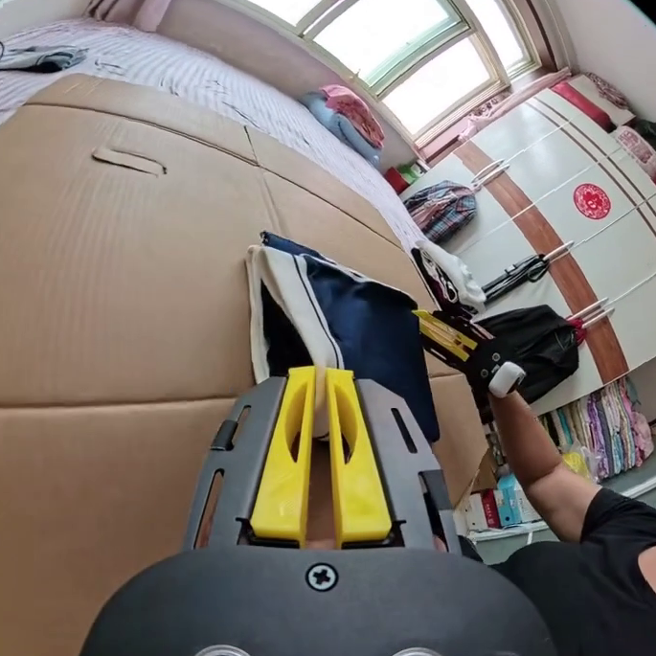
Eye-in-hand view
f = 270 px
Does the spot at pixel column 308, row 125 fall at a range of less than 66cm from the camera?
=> nope
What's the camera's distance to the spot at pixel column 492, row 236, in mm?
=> 2433mm
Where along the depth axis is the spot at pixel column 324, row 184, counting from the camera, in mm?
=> 888mm
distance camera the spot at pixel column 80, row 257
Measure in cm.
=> 20.9cm
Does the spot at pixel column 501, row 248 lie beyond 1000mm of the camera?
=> yep
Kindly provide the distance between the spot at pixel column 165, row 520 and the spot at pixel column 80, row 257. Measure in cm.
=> 27.4cm
